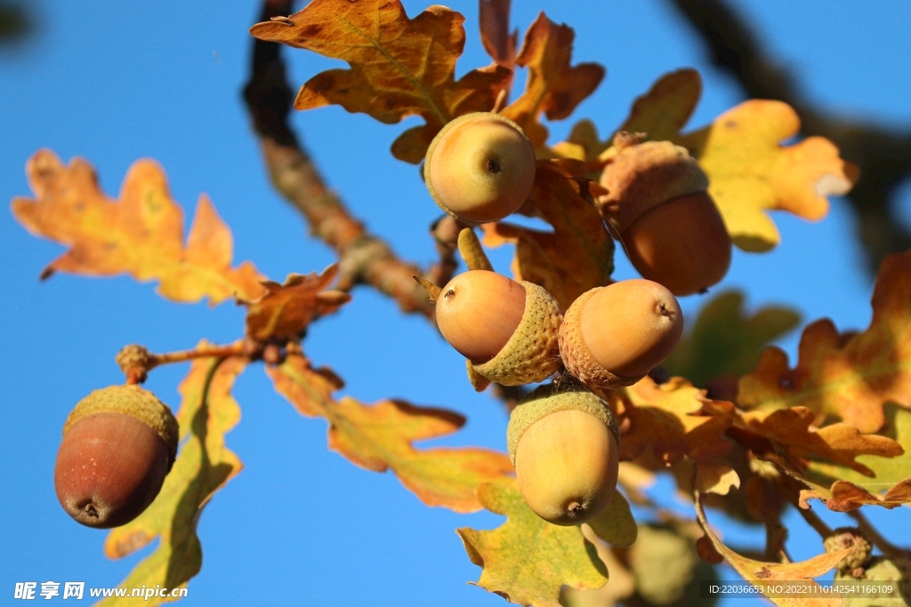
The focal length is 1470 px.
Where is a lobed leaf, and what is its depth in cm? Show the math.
Position in the image: (746, 158)
Endpoints: (642, 97), (826, 205)
Apparent size = sqrt((826 - 642)^2 + (205 - 97)^2) = 213 px
Physical size ≈ 3.5 cm
Distance from the camera = focal length * physical size / apparent size = 1470 * 3.5 / 213 = 24.2 cm
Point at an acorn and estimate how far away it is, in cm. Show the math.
Position in the image: (666, 217)
Endpoints: (622, 140), (706, 288)
Apparent size = sqrt((706 - 622)^2 + (288 - 140)^2) = 170 px
Physical size ≈ 2.4 cm
Distance from the camera = focal length * physical size / apparent size = 1470 * 2.4 / 170 = 20.8 cm
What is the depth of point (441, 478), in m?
0.229
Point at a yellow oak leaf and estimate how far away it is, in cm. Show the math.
Position in the image: (131, 231)
Endpoints: (29, 184), (262, 290)
Apparent size = sqrt((262 - 29)^2 + (290 - 184)^2) = 256 px
Physical size ≈ 4.5 cm
Distance from the camera = focal length * physical size / apparent size = 1470 * 4.5 / 256 = 25.8 cm
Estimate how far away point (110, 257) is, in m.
0.254
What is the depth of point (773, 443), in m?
0.211
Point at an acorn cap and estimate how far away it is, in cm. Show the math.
Position in the image: (132, 409)
Endpoints: (84, 397), (179, 427)
Apparent size = sqrt((179 - 84)^2 + (427 - 397)^2) = 100 px
Physical size ≈ 1.4 cm
Distance from the camera = focal length * physical size / apparent size = 1470 * 1.4 / 100 = 20.6 cm
